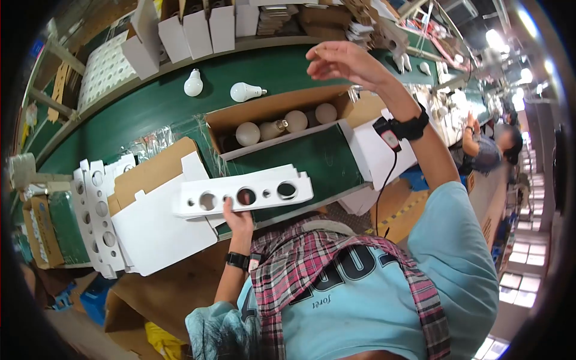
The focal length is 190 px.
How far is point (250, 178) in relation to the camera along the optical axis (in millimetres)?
526

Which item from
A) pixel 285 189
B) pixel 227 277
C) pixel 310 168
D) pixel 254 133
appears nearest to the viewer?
pixel 227 277

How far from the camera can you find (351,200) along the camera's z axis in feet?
4.32

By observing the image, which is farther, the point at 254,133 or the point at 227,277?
the point at 254,133

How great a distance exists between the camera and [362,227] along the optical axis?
144.3 cm

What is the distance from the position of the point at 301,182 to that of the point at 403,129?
0.32m

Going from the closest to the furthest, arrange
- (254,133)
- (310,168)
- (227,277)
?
(227,277) → (254,133) → (310,168)

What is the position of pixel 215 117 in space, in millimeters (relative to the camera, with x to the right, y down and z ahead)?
(-148, -118, 360)

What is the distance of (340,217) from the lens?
1415 millimetres

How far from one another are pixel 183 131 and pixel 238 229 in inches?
14.37

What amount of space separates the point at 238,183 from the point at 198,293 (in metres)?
0.93

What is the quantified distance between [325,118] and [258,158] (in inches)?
9.47

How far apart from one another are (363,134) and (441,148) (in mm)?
368

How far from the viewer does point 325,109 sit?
0.50 meters

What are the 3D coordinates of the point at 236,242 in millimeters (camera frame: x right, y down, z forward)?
(-123, 176, 429)

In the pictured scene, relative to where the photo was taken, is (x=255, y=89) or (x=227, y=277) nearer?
(x=227, y=277)

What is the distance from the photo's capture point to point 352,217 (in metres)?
1.42

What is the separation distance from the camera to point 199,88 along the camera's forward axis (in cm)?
51.6

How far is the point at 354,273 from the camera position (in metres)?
0.19

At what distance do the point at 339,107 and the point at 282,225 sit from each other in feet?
1.52

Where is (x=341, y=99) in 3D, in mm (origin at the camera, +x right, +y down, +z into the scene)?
(163, -209, 483)

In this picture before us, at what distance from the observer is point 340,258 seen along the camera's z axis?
0.22m
